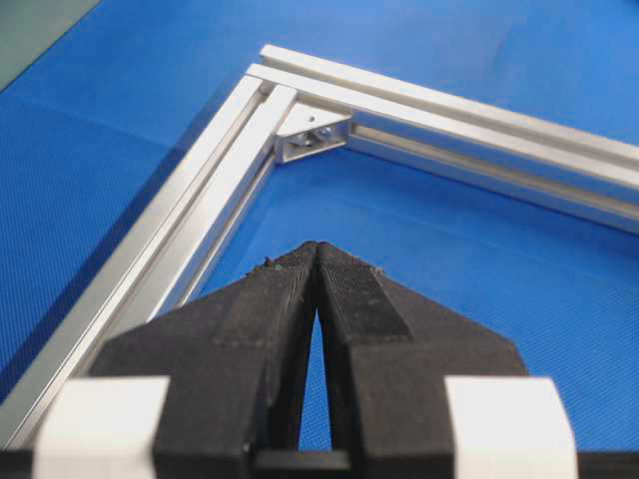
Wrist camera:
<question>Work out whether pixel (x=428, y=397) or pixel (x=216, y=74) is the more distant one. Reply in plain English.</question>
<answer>Comparing pixel (x=428, y=397) with pixel (x=216, y=74), the object at greater depth is pixel (x=216, y=74).</answer>
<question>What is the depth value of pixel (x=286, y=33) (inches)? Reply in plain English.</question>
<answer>From the viewpoint of this photo, pixel (x=286, y=33) is 15.8 inches away.</answer>
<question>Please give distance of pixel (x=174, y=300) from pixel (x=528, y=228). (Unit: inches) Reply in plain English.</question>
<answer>Between pixel (x=174, y=300) and pixel (x=528, y=228), the distance is 6.8 inches.</answer>
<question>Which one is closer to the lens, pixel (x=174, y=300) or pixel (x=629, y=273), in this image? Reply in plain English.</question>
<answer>The nearer to the camera, of pixel (x=174, y=300) and pixel (x=629, y=273), is pixel (x=174, y=300).</answer>
